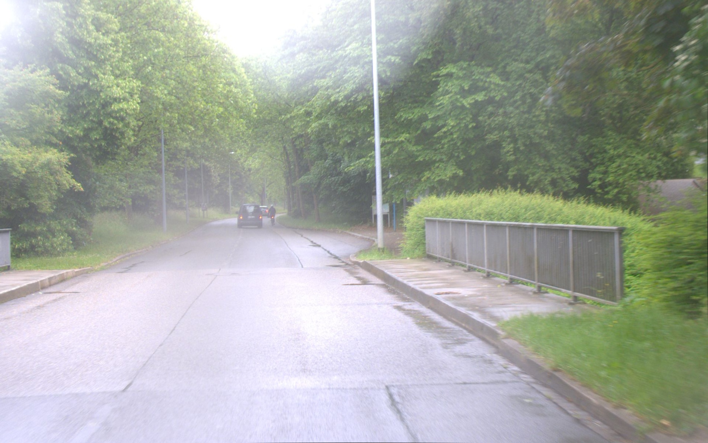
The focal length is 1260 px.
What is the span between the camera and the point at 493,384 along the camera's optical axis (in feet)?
35.6

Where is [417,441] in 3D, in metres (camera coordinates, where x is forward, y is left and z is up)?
(8.16, -0.42, -1.44)

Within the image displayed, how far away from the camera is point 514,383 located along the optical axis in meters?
10.7

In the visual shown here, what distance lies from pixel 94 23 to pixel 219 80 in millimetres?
10356

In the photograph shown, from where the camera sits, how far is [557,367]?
34.5 ft

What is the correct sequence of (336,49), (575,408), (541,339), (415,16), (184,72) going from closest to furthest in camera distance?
(575,408) → (541,339) → (415,16) → (336,49) → (184,72)

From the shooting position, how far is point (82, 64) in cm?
4214

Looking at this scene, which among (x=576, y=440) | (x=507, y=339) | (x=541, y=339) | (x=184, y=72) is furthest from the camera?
(x=184, y=72)

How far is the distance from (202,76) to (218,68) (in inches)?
59.8

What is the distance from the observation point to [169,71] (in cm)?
4792

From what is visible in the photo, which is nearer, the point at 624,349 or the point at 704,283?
the point at 624,349

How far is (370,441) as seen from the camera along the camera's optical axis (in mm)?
8148

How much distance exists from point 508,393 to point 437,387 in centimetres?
70

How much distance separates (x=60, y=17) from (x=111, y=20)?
4.48m

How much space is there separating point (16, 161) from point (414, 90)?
13.4 metres

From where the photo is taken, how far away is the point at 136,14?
49.7 meters

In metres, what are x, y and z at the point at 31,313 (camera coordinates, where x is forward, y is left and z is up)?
(19.73, 5.00, -1.50)

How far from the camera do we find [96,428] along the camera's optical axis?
28.5 ft

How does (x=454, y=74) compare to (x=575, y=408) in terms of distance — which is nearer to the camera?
(x=575, y=408)

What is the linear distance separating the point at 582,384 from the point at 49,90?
25.9m

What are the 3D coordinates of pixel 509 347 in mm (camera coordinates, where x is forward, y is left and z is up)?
(13009, -1620, -1335)

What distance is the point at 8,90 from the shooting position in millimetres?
32756

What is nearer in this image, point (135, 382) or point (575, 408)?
point (575, 408)
